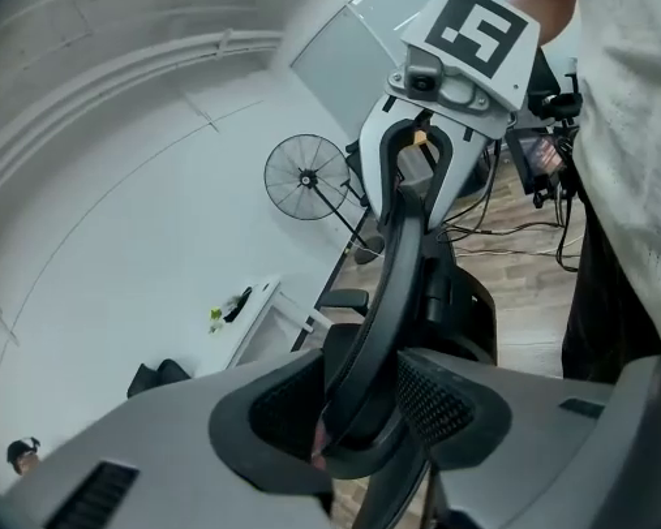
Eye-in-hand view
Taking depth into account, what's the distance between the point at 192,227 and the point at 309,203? 1.20 m
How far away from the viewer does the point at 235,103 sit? 2.04 m
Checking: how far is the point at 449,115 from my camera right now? 0.12 m
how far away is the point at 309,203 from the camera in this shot 2.10 m
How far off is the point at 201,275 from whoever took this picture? 1.72 m
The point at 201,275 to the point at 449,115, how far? 2.08 m
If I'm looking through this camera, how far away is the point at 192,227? 1.71 m
